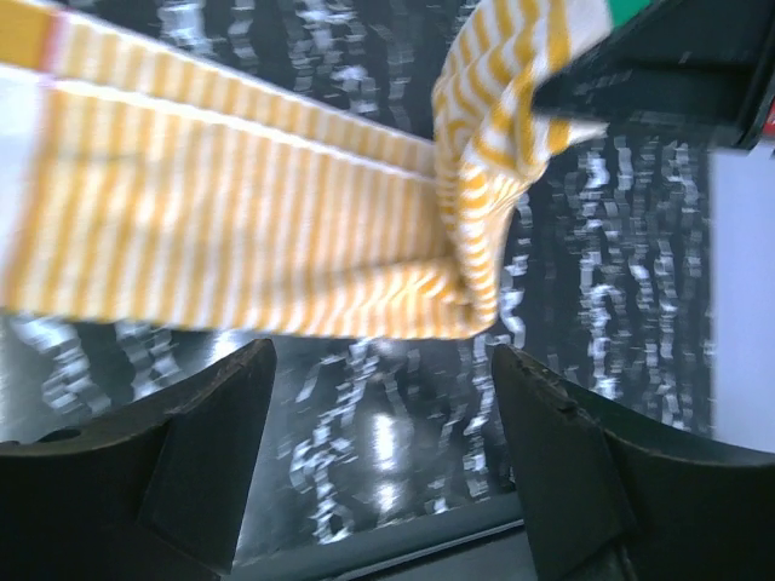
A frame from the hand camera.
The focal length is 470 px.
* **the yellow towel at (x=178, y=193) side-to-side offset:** 15cm to the left
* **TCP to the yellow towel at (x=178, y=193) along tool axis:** 18cm
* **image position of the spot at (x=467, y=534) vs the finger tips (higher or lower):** lower
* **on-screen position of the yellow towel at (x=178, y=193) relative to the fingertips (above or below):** above
